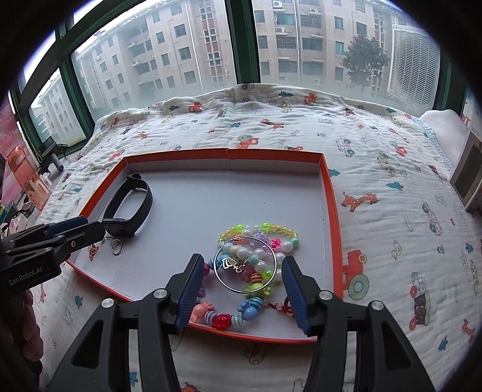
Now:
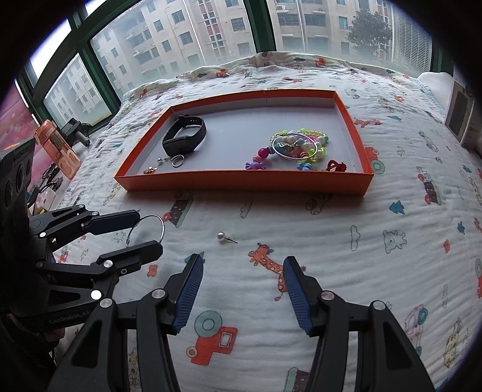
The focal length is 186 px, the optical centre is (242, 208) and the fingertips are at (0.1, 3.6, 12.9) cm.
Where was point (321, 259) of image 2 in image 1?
out of view
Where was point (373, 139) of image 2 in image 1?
[364, 234]
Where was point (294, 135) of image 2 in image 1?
[248, 244]
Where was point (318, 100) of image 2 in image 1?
[299, 165]
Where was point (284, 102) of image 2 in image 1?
[253, 165]
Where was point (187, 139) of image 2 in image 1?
[123, 224]
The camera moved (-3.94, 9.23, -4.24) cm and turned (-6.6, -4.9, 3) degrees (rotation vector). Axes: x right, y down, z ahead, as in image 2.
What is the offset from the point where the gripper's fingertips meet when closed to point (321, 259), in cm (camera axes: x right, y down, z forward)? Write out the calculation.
Same point in image 1: out of view, so can't triangulate
Depth ≈ 12.8 cm
Right of the camera ≈ 6.1 cm
Down from the camera ≈ 3.9 cm
From the fingertips = (right, down, depth) - fingertips = (6.1, 3.9, 12.8) - (0.1, 3.6, 12.9) = (6.0, 0.3, -0.1) cm
Would closing now pinch that exact spot? no
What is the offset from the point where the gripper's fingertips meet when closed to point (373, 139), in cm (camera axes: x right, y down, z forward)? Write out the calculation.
Same point in image 1: (364, 234)
Lens distortion: too large to triangulate
Depth ≈ 18.7 cm
Right of the camera ≈ 17.4 cm
Down from the camera ≈ -9.1 cm
From the fingertips = (right, down, depth) - fingertips = (17.4, -9.1, 18.7) - (0.1, 3.6, 12.9) = (17.3, -12.7, 5.8) cm
Would closing now pinch that exact spot? no
